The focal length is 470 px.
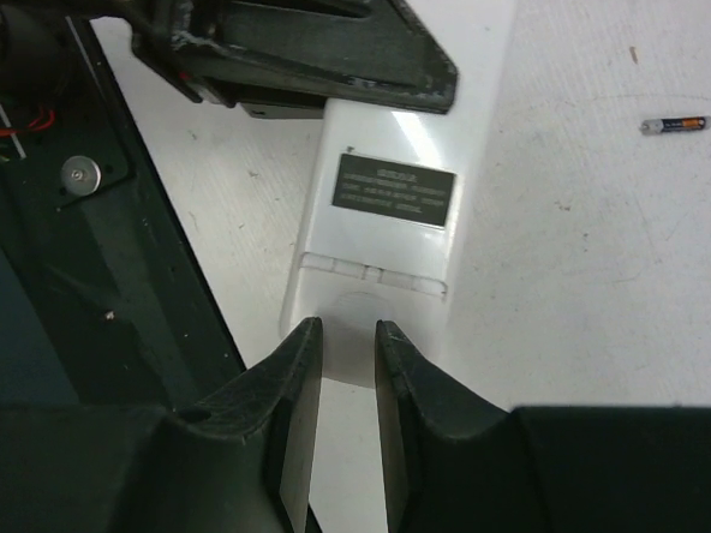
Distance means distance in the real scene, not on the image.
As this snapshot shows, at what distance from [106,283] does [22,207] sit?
0.283 ft

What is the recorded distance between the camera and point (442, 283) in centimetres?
14.9

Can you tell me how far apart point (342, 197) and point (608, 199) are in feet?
0.872

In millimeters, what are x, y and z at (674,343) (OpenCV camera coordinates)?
(238, 58, 348)

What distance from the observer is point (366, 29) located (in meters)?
0.138

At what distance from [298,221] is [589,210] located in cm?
21.2

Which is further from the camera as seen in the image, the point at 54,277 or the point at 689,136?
the point at 54,277

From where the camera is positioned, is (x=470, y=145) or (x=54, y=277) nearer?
(x=470, y=145)

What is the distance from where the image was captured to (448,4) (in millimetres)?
141

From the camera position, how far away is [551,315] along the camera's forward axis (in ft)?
1.150

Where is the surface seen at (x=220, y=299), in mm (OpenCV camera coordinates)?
(-104, 25, 363)

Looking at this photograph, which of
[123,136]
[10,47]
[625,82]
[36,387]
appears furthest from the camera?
[36,387]

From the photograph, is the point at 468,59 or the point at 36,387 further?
the point at 36,387

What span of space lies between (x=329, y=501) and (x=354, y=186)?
1.035 feet

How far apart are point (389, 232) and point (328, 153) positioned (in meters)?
0.032

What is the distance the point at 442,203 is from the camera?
146 mm

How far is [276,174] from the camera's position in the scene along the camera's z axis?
13.75 inches

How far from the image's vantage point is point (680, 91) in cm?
32.7

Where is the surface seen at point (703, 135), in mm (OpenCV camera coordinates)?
(244, -92, 329)

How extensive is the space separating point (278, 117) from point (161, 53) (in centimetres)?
5.5

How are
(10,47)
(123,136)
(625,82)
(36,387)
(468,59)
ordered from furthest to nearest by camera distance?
(36,387) > (123,136) > (625,82) > (10,47) > (468,59)

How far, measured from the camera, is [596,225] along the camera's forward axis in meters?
0.341

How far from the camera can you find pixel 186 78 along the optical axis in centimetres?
15.3
